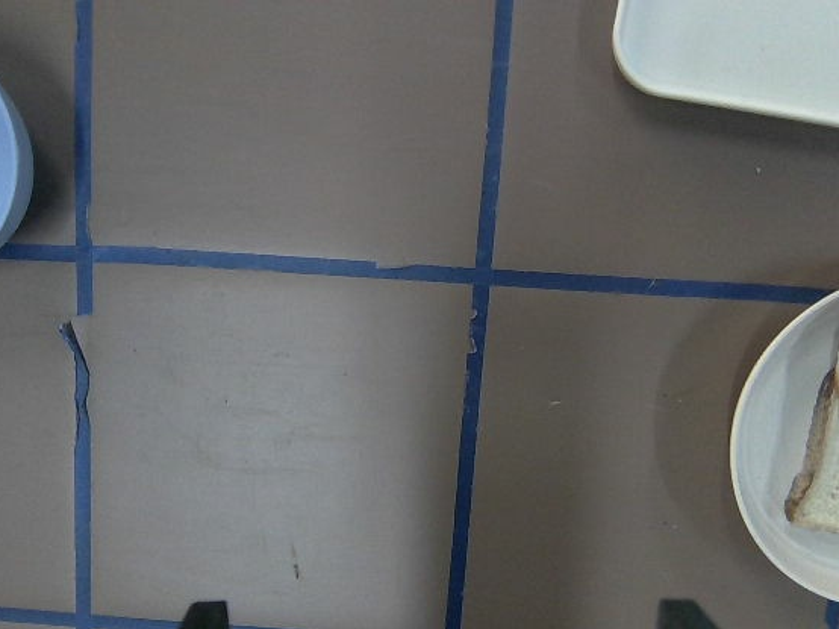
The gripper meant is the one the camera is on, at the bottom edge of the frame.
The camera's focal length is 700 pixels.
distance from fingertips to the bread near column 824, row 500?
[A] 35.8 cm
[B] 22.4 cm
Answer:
[A] 35.8 cm
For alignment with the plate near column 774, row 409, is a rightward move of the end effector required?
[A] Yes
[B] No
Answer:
[A] Yes
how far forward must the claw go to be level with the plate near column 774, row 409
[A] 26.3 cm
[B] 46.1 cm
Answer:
[A] 26.3 cm
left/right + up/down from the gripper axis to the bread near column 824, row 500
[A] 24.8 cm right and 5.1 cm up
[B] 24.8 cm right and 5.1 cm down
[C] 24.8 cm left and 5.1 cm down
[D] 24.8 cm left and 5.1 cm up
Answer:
[B] 24.8 cm right and 5.1 cm down
